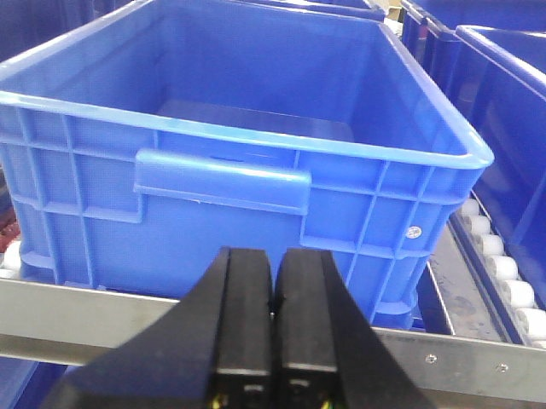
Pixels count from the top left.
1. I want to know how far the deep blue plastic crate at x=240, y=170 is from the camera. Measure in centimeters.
The deep blue plastic crate at x=240, y=170 sits about 24.9 centimeters away.
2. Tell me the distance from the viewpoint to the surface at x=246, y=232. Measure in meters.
Its depth is about 0.284 meters.
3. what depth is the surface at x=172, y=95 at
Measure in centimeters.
That's 66.3 centimeters.
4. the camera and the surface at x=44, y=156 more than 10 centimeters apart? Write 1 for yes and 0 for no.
1
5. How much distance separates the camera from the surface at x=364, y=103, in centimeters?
Depth: 57.9 centimeters.
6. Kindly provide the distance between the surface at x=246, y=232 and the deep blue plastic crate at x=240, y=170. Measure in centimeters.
About 5.3 centimeters, straight-line.
